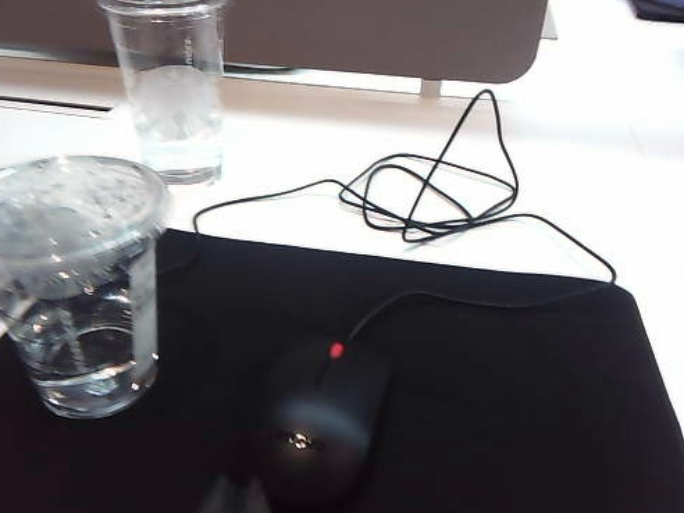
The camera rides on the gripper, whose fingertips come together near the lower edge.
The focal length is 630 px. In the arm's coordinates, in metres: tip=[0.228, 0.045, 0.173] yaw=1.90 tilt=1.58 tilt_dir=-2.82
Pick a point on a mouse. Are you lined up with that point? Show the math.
Mouse: at (320, 416)
Going straight down, the gripper lands: below the image
Error right in the image ≈ 0.018 m
Error up in the image ≈ 0.139 m
Image right, in the arm's axes = (cos(yaw), sin(yaw)) = (cos(1.90), sin(1.90)) = (-0.323, 0.946)
Image up, in the arm's axes = (-sin(yaw), cos(yaw)) = (-0.946, -0.323)
Move = error right × image right + error up × image up = 0.018 × (-0.323, 0.946) + 0.139 × (-0.946, -0.323) = (-0.137, -0.028) m
New position = tip + move = (0.228, 0.045) + (-0.137, -0.028) = (0.091, 0.017) m
Length of the move = √((-0.137)² + (-0.028)²) = 0.140 m
Lined up (within 0.02 m)? 0.140 ≥ 0.02, so no
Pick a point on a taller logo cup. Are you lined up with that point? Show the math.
Taller logo cup: at (168, 68)
Going straight down, the gripper lands: below the image
Error right in the image ≈ -0.090 m
Error up in the image ≈ 0.394 m
Image right, in the arm's axes = (cos(yaw), sin(yaw)) = (cos(1.90), sin(1.90)) = (-0.323, 0.946)
Image up, in the arm's axes = (-sin(yaw), cos(yaw)) = (-0.946, -0.323)
Move = error right × image right + error up × image up = -0.090 × (-0.323, 0.946) + 0.394 × (-0.946, -0.323) = (-0.344, -0.212) m
New position = tip + move = (0.228, 0.045) + (-0.344, -0.212) = (-0.116, -0.167) m
Length of the move = √((-0.344)² + (-0.212)²) = 0.404 m
Lined up (within 0.02 m)? 0.404 ≥ 0.02, so no
